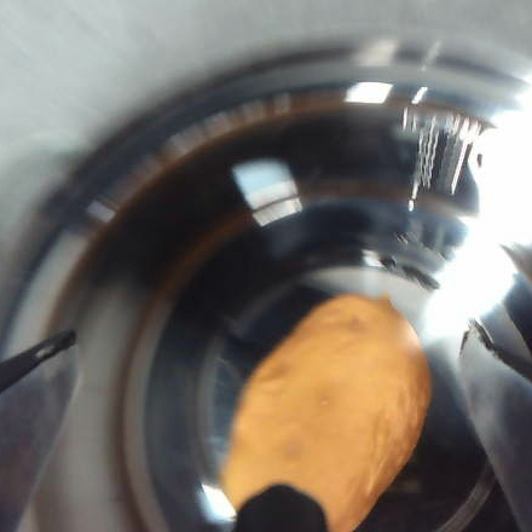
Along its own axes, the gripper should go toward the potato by 18 mm to the right and 46 mm down.
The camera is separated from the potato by 176 mm.
